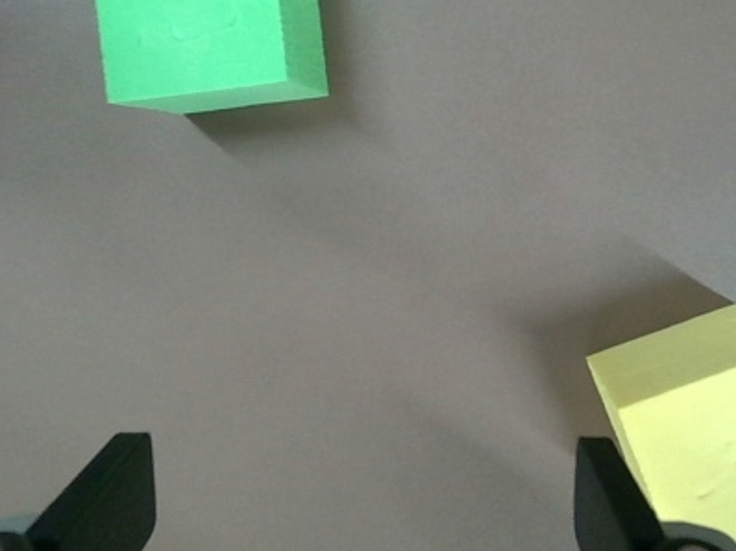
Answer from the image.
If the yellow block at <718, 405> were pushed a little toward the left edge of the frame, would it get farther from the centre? no
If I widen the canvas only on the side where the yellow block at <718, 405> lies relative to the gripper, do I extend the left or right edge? right
